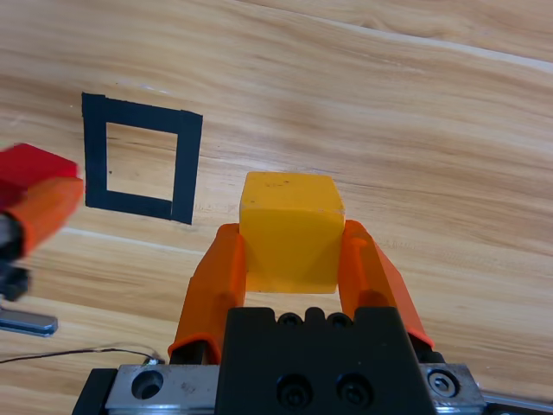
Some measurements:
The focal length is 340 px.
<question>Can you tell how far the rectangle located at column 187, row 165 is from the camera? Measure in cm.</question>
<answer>30.1 cm.</answer>
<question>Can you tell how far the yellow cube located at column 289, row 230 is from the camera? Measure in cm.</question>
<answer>13.2 cm.</answer>
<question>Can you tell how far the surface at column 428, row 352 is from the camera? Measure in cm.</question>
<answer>8.9 cm.</answer>
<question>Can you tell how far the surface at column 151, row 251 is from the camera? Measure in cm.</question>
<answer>33.5 cm.</answer>
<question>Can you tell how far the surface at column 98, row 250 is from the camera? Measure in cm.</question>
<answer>33.7 cm.</answer>
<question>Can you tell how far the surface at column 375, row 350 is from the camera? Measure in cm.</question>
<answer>7.1 cm.</answer>
